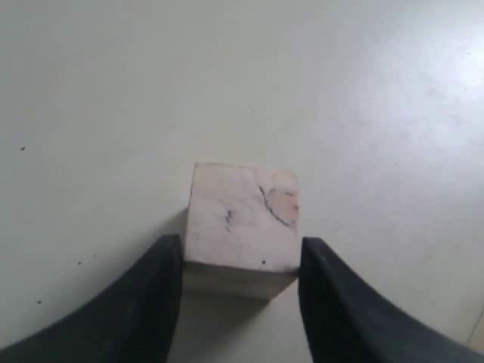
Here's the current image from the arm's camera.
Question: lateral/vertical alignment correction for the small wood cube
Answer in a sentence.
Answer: Shift it 0.1 cm left and 1.1 cm up.

